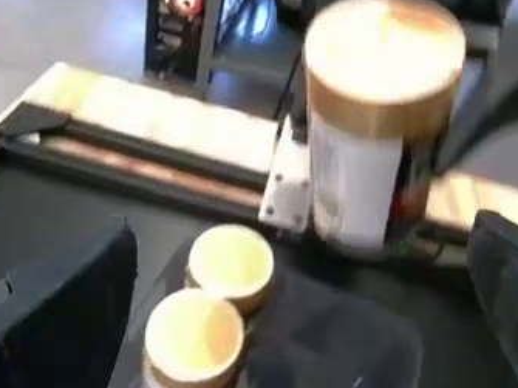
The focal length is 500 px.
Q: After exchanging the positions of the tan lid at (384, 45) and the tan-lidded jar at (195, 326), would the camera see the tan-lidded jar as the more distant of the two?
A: no
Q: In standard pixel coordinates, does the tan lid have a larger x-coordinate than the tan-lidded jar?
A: yes
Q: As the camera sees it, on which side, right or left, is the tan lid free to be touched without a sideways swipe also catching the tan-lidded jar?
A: right
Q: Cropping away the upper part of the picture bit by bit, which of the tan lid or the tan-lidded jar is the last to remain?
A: the tan-lidded jar
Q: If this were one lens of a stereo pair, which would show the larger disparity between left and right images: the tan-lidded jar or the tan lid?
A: the tan lid
